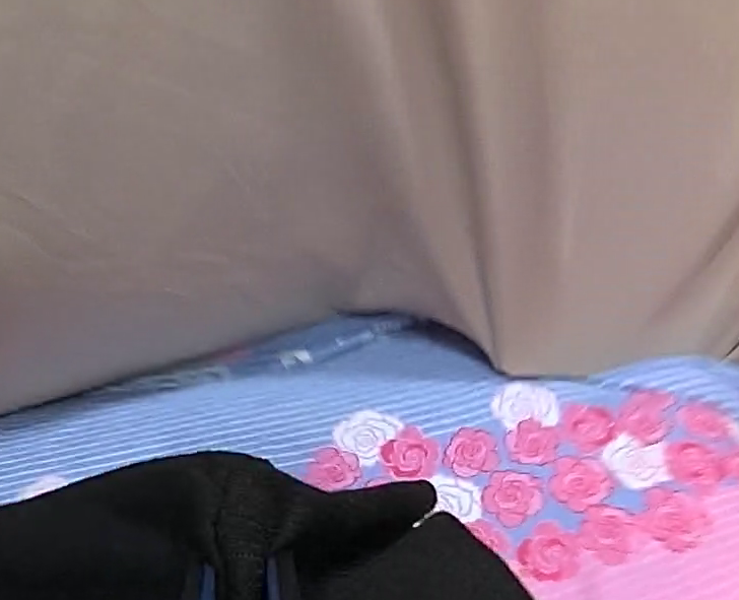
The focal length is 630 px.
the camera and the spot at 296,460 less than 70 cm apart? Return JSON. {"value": true}
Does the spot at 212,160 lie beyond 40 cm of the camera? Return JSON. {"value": false}
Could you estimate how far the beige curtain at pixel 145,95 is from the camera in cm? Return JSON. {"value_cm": 27.7}
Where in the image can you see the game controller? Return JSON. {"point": null}
